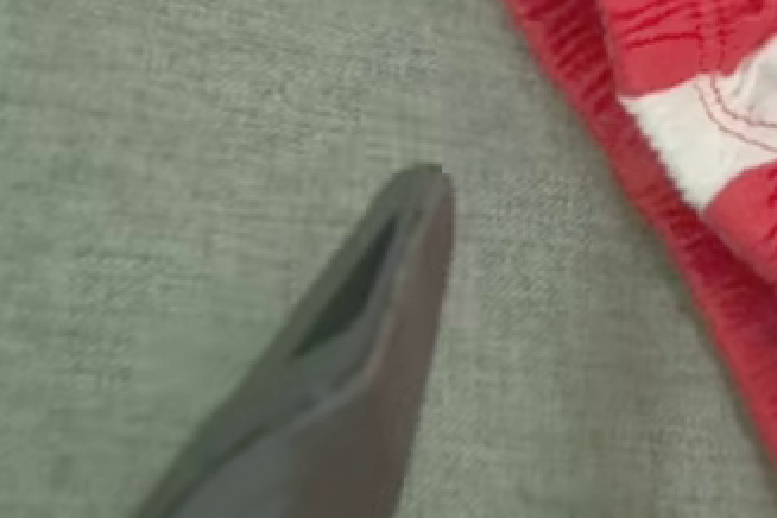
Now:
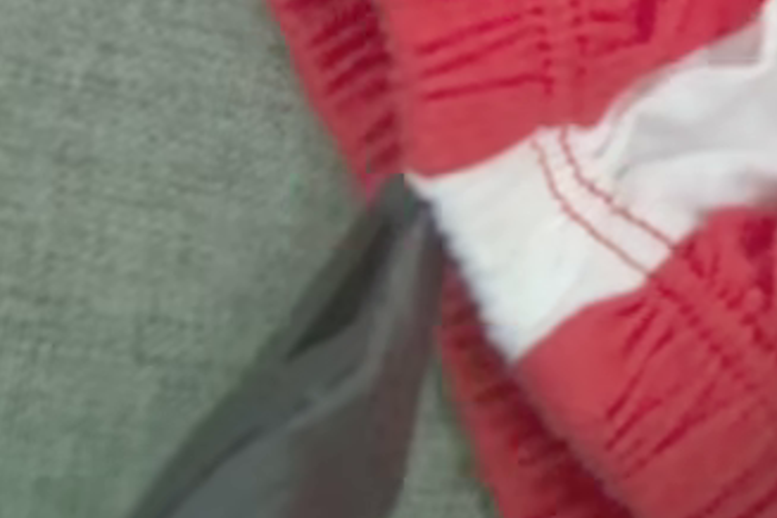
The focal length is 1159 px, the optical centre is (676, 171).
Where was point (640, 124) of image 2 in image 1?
[761, 70]
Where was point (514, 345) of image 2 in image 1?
[700, 201]
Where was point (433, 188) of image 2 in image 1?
[637, 105]
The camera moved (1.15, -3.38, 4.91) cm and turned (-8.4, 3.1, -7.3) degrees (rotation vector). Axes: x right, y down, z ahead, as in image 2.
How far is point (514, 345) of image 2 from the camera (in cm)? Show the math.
Same point in image 1: (700, 201)
Lens distortion: small
Without the rotation = (700, 201) rotated by (8.4, -3.1, 7.3) degrees = (644, 30)
Shift in y = 30 - 345 = -315 px
Pixels from centre = 30 - 171 = -141 px
Depth = (focal length * move down - pixels from centre * move ahead) / shift = (1159 * (-3.38) - (-141) * 4.91) / (-315) = (-3917.42 - (-692.31)) / (-315) = -3225.11 / (-315) = 10.2 cm
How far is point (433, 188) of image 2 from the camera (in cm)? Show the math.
Same point in image 1: (637, 105)
Lens distortion: small
Without the rotation = (637, 105) rotated by (8.4, -3.1, 7.3) degrees = (593, -77)
Shift in y = -77 - 188 = -265 px
Pixels from centre = -77 - 171 = -248 px
Depth = (focal length * move down - pixels from centre * move ahead) / shift = (1159 * (-3.38) - (-248) * 4.91) / (-265) = (-3917.42 - (-1217.68)) / (-265) = -2699.74 / (-265) = 10.2 cm
